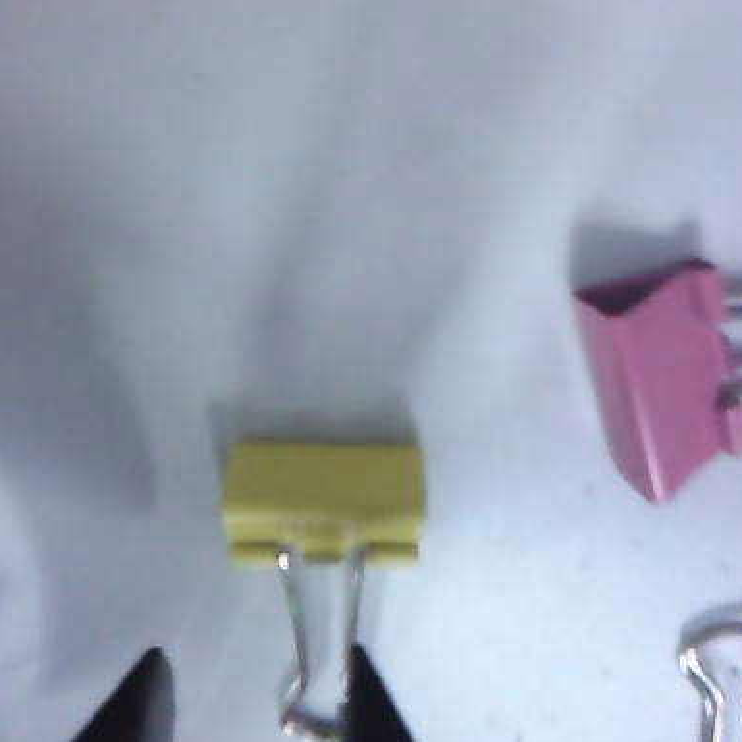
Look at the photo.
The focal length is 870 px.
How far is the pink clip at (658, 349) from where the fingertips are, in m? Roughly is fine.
That's about 0.06 m.

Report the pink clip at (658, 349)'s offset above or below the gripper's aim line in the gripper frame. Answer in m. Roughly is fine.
Shift 0.02 m up.

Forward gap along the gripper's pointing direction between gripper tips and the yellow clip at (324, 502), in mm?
The yellow clip at (324, 502) is 19 mm ahead.

